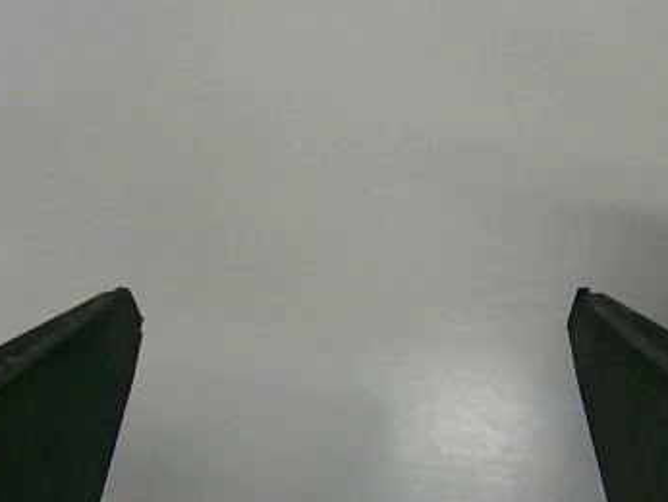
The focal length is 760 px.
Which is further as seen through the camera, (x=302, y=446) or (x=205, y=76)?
(x=205, y=76)

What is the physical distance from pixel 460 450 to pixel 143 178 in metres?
0.169

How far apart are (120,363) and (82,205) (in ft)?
0.609

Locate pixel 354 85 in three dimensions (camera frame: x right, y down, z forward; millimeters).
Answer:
(9, -74, 334)

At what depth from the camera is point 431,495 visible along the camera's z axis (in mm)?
289

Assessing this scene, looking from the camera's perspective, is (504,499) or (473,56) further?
(473,56)

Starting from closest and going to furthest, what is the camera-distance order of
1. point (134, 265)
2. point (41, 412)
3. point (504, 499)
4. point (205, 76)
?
point (41, 412)
point (504, 499)
point (134, 265)
point (205, 76)

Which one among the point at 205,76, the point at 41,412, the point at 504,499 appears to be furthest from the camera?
the point at 205,76

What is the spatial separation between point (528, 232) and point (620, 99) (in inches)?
3.18

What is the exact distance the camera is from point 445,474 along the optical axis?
11.46 inches

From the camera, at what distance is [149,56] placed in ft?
1.097

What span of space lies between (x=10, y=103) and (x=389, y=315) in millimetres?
183

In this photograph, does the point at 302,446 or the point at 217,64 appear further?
the point at 217,64

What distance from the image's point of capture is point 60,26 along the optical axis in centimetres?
33.7

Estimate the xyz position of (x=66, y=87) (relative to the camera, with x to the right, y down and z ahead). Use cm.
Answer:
(-11.4, -7.0, 32.9)

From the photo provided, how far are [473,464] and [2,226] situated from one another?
8.24 inches

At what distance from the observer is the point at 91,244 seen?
312mm

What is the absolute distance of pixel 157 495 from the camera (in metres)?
0.287

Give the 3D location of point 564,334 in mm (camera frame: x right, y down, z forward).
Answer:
(95, 34, 307)

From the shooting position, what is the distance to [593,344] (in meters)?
0.132

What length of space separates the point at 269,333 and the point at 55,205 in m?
0.102

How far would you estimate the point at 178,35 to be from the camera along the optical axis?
338mm

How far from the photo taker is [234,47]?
13.27 inches
